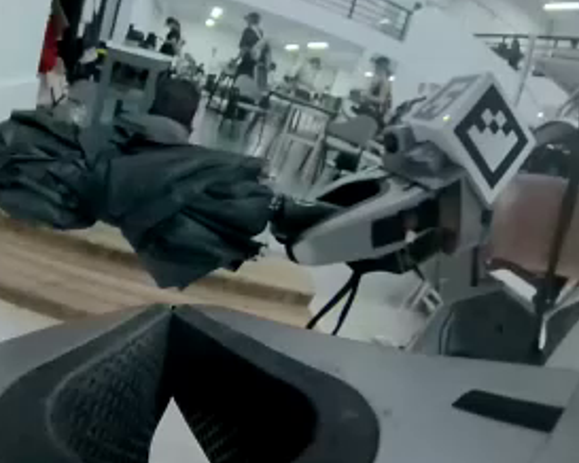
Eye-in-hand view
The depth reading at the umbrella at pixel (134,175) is 0.7 feet.
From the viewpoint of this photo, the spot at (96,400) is 0.2 feet away.
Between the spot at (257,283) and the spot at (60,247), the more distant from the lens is the spot at (257,283).
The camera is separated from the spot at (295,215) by 0.8 feet.
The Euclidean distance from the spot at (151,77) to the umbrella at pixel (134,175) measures 6.6 feet.
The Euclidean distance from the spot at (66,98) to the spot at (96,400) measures 8.9 feet.
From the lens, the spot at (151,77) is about 5.9 feet away.
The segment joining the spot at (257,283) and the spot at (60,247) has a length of 3.2 feet.
